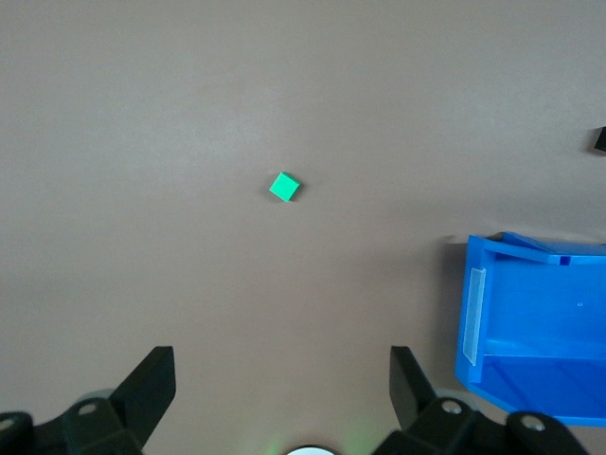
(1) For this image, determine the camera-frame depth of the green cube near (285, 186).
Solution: 22.3 in
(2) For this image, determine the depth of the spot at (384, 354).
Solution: 25.6 in
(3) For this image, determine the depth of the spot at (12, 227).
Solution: 25.3 in
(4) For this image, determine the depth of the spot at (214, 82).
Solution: 22.8 in
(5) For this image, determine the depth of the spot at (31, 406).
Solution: 27.9 in
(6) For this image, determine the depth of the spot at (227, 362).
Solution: 26.4 in
